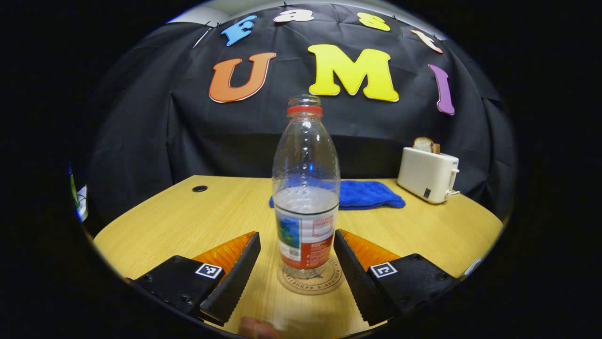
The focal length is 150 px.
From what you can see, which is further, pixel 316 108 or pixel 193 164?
pixel 193 164

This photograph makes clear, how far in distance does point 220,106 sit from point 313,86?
0.36m

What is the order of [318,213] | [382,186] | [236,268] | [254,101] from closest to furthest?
1. [236,268]
2. [318,213]
3. [382,186]
4. [254,101]

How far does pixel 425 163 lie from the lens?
1.001 feet

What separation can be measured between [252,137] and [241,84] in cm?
25.2

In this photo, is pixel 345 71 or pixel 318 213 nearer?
pixel 318 213

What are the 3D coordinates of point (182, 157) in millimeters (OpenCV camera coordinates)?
(-548, -81, 539)

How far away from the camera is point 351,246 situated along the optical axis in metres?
0.11

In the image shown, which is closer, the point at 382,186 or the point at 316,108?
the point at 316,108

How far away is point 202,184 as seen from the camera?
1.425 feet

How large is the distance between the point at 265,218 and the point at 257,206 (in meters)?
0.06

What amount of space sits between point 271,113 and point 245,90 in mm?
162

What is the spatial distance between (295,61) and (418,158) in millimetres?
548

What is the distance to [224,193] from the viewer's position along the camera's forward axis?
379mm

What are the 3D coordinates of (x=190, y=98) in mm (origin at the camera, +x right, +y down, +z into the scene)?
(-493, -380, 458)

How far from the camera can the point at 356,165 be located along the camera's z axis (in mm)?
483

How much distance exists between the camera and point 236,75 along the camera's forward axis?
44.3cm

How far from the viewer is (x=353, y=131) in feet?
1.44

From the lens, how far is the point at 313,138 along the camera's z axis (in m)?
0.11

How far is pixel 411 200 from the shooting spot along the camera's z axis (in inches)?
12.72

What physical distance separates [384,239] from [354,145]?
0.34 m

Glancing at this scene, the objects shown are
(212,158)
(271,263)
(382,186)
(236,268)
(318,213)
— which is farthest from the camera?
(212,158)

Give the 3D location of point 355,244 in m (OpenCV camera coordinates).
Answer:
(0.048, 0.071, 0.111)
